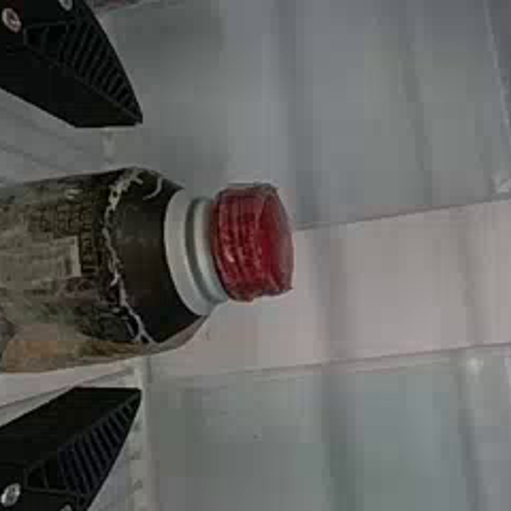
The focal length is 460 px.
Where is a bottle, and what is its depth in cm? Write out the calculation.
Pixel: (56, 273)
Endpoints: (90, 172), (116, 358)
Size in pixels = sqrt((116 - 90)^2 + (358 - 172)^2) = 188 px
Real size ≈ 6.1 cm
Distance = focal length * real size / size in pixels = 460 * 6.1 / 188 = 14.9 cm
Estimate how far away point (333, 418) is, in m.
0.295
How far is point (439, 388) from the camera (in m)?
0.284
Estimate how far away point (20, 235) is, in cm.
14.1
